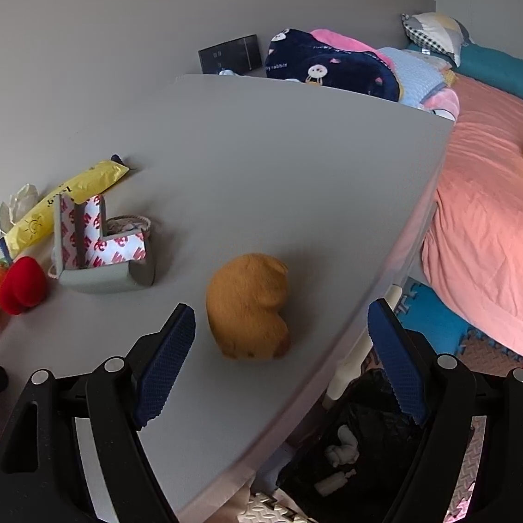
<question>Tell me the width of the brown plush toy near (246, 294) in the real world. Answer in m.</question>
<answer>0.031 m or so.</answer>
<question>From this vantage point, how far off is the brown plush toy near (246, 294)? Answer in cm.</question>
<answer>Depth: 10.9 cm.</answer>
